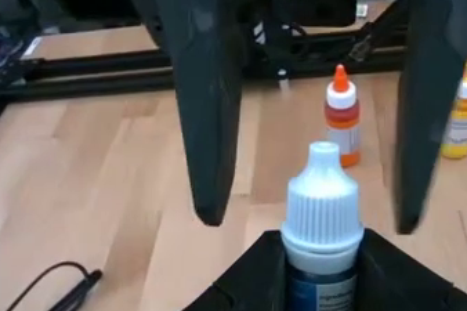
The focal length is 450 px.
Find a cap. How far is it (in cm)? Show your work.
Location: (322, 231)
Edge pixels: (322, 141), (322, 253)
Size in the image = 253 − 141 = 112 px
True size ≈ 2.3 cm
Distance = focal length × true size ÷ size in the image = 450 × 2.3 ÷ 112 = 9.2 cm
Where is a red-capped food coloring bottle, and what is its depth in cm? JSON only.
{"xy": [340, 107], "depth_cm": 42.9}
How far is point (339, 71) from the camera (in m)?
0.42
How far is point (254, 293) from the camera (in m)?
0.07
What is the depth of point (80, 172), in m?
0.54
